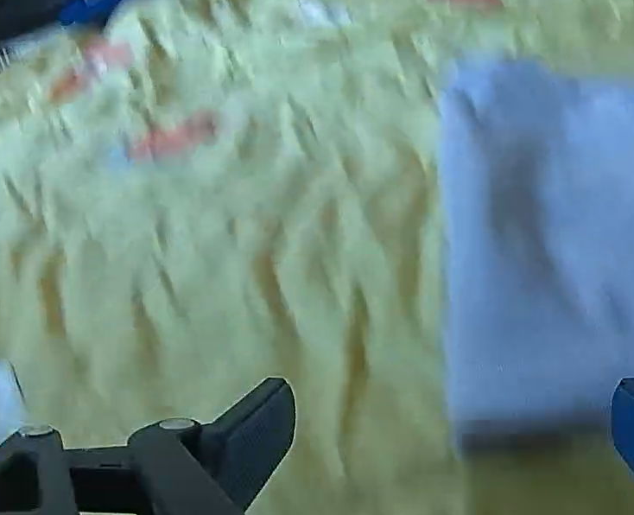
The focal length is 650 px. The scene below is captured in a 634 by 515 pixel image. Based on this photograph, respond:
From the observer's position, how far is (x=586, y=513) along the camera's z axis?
0.170 metres

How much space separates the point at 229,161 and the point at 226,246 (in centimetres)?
8.6

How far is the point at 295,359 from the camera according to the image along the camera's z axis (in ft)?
0.799

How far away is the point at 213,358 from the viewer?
0.821 feet

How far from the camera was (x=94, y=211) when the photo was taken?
35.4 cm

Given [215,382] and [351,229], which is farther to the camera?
[351,229]

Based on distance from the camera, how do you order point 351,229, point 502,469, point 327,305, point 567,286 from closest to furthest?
point 502,469
point 567,286
point 327,305
point 351,229

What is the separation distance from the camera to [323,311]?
0.859 feet

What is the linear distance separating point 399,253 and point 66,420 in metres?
0.158

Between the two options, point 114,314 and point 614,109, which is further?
point 614,109

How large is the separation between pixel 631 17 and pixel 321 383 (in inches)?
19.64

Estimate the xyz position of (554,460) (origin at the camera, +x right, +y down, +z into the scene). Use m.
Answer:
(0.072, 0.065, 0.187)

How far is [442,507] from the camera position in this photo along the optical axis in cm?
18.3

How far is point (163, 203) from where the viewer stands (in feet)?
1.150

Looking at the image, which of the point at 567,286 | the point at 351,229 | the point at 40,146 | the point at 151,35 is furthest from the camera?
the point at 151,35

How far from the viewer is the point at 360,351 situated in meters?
0.241

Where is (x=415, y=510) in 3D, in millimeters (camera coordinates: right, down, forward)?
(27, 77, 185)

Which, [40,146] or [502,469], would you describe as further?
[40,146]

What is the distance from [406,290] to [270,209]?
0.097 m

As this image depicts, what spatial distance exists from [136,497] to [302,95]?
38.1 centimetres

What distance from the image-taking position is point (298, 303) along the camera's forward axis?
0.268 meters

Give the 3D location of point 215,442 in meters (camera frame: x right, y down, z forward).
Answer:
(-0.019, 0.033, 0.112)

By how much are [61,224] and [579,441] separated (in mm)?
288
